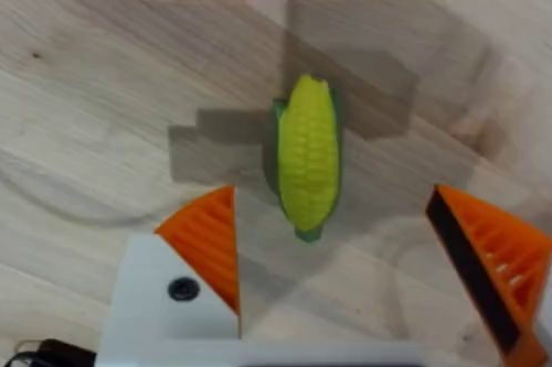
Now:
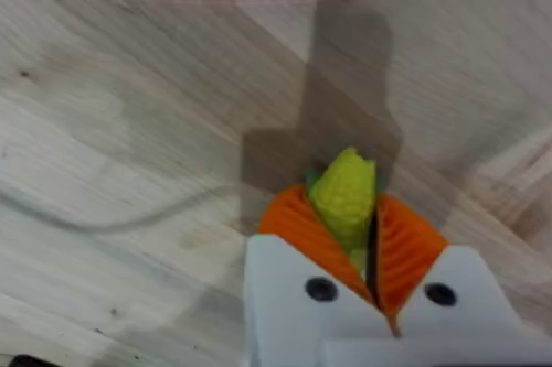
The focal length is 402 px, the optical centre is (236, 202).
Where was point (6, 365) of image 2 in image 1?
[34, 349]
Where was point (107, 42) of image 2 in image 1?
[100, 19]
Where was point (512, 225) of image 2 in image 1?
[474, 145]
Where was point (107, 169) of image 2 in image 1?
[109, 134]
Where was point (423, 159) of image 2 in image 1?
[378, 89]
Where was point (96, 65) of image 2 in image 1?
[92, 40]
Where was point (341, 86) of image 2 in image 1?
[295, 32]
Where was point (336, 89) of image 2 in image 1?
[291, 35]
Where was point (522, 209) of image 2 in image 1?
[478, 127]
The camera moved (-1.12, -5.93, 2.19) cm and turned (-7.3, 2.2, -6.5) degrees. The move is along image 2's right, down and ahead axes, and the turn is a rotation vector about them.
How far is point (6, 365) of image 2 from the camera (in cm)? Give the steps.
Match in image 1: (34, 349)
Lens distortion: small
Corrected for the turn = (34, 349) rotated by (7.3, -2.2, 6.5) degrees = (9, 272)
Parallax in y = 272 - 365 = -93 px
Pixels from centre = 272 - 202 = 70 px
Depth = (focal length · move down - pixels from centre · move ahead) / parallax = (402 · (-5.93) - 70 · 2.19) / (-93) = (-2383.86 - 153.3) / (-93) = -2537.16 / (-93) = 27.3 cm
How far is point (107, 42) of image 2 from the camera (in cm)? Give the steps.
Match in image 1: (100, 19)
Lens distortion: small
Corrected for the turn = (100, 19) rotated by (7.3, -2.2, 6.5) degrees = (98, -67)
Parallax in y = -67 - 42 = -109 px
Pixels from centre = -67 - 202 = -269 px
Depth = (focal length · move down - pixels from centre · move ahead) / parallax = (402 · (-5.93) - (-269) · 2.19) / (-109) = (-2383.86 - (-589.11)) / (-109) = -1794.75 / (-109) = 16.5 cm
